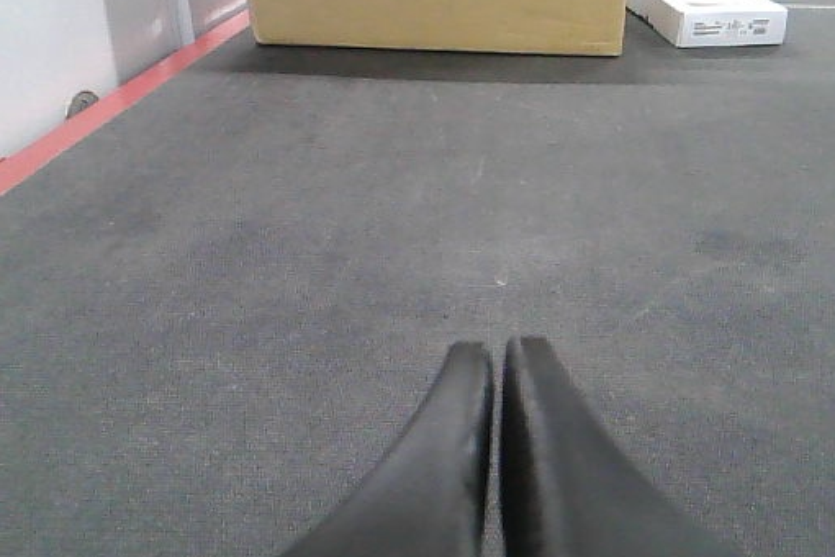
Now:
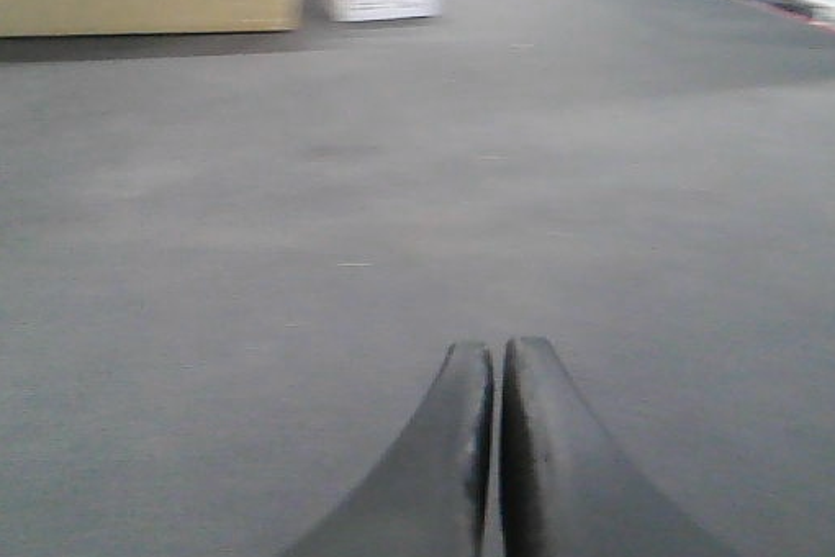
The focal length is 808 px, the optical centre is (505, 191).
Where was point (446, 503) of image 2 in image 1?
on the gripper
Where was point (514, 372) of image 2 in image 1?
on the gripper
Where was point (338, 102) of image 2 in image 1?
[710, 162]
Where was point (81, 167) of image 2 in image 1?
[432, 232]
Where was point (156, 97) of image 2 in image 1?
[495, 136]
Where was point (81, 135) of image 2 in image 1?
[425, 183]
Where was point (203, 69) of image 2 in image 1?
[539, 102]
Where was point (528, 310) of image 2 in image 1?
out of view
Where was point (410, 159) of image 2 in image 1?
out of view
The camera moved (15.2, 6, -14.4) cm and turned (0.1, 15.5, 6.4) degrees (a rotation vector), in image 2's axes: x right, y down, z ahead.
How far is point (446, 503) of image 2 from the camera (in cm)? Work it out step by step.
Same point in image 1: it moves with the camera, so can't triangulate
Depth ≈ 7.5 cm
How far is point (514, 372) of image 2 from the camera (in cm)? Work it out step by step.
Same point in image 1: it moves with the camera, so can't triangulate
Depth ≈ 10.4 cm
